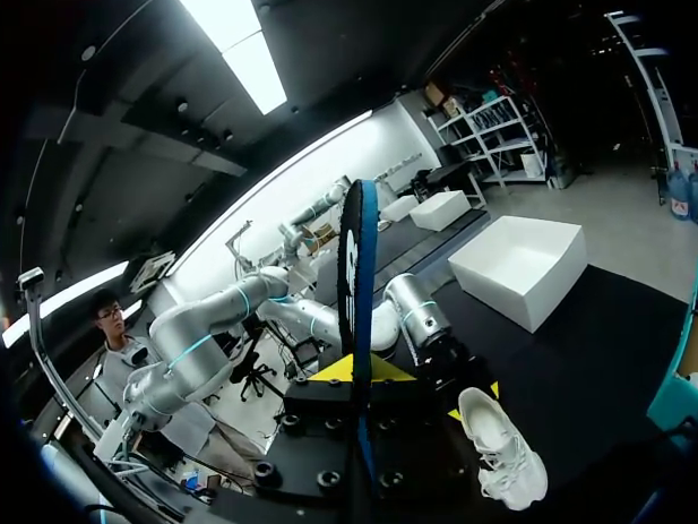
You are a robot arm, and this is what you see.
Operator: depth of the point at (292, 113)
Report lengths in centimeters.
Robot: 403.8 centimeters.
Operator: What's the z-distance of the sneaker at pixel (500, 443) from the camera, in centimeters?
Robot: 25.2 centimeters.
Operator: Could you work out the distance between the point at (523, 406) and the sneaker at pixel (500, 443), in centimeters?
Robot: 12.1 centimeters.
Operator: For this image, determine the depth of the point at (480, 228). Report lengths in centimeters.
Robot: 126.3 centimeters.
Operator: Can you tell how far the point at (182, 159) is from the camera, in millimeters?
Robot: 2246 millimeters.
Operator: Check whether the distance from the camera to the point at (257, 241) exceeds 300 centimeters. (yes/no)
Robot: Yes.
